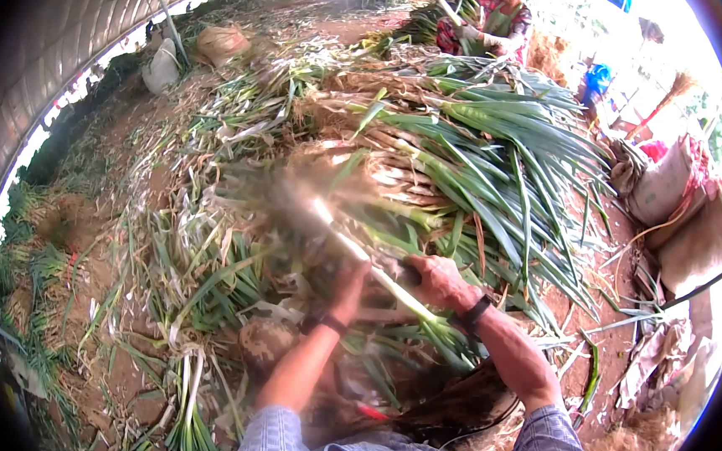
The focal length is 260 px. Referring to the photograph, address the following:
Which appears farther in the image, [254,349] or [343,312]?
[343,312]

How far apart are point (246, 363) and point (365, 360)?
0.49 m

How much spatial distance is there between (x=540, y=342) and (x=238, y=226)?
1253mm

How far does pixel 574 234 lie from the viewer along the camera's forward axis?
606mm

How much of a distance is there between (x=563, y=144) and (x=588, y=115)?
5.083 ft

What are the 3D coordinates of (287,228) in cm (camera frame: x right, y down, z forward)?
(-27.1, 1.1, 92.5)

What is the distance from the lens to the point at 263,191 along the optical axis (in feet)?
3.58

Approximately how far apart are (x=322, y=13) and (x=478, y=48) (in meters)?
2.71

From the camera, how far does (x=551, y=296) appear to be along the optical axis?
831 mm

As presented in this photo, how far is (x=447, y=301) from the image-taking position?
40.4cm

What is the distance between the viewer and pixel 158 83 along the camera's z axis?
1750mm

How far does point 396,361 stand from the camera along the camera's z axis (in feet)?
2.60

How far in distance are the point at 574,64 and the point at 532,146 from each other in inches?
84.22

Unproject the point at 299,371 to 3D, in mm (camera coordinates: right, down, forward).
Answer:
(-103, 246, 372)

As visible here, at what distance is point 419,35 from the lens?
5.874 ft

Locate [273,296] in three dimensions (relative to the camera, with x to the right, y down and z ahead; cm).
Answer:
(-30.1, 24.6, 82.7)

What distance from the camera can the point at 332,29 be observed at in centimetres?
223.0

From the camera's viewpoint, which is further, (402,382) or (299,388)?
(402,382)

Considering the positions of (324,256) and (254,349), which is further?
(324,256)

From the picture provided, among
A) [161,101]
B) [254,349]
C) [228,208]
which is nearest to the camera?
[254,349]

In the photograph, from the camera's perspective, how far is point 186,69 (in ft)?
6.39

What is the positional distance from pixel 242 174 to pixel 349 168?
2.324ft

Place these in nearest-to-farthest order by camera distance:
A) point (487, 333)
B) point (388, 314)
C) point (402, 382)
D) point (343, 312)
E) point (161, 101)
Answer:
point (487, 333)
point (343, 312)
point (388, 314)
point (402, 382)
point (161, 101)
